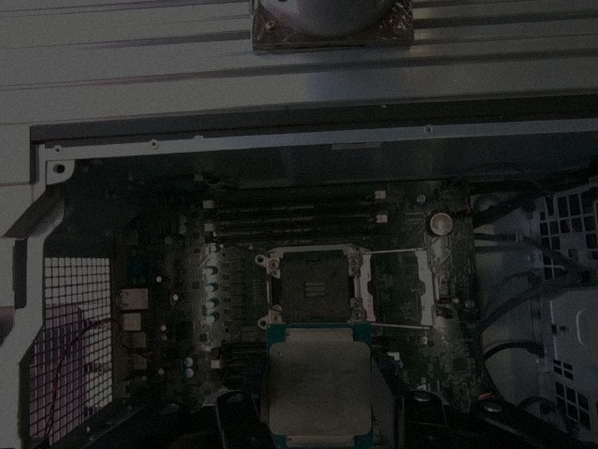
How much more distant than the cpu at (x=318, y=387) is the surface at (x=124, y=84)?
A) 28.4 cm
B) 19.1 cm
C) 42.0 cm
B
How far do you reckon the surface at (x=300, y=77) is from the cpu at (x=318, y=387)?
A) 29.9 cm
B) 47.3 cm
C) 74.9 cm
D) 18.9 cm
A
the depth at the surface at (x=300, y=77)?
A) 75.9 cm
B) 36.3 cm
B
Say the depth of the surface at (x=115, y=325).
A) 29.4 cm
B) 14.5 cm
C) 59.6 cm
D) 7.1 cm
A
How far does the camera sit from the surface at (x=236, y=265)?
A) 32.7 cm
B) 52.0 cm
A
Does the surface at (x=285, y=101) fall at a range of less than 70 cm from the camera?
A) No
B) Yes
B
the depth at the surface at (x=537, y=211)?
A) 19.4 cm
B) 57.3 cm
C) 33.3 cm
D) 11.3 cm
C
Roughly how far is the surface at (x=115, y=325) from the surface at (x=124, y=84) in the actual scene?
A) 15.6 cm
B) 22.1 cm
B
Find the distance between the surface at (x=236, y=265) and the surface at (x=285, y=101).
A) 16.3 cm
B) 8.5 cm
A
